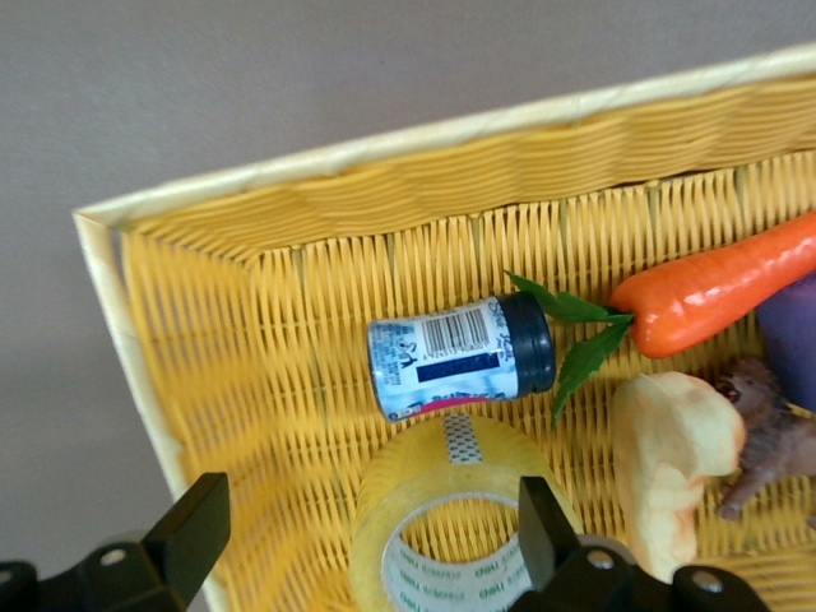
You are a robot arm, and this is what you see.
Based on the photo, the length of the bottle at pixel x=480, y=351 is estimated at three inches.
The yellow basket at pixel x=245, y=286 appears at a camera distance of ten inches.
